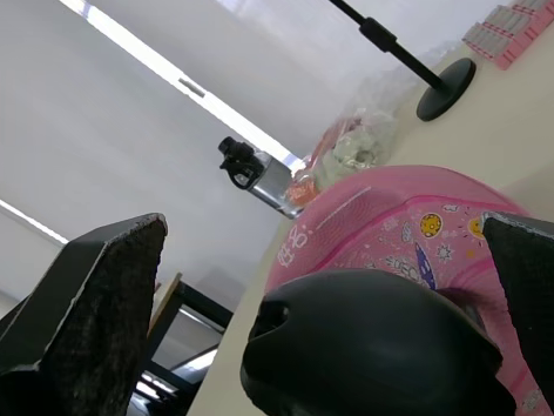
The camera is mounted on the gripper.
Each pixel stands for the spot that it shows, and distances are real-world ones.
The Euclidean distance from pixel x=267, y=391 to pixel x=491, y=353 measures 36 millimeters.
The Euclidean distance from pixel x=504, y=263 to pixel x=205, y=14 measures 903 millimeters.
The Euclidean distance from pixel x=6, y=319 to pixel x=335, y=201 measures 215 millimeters.
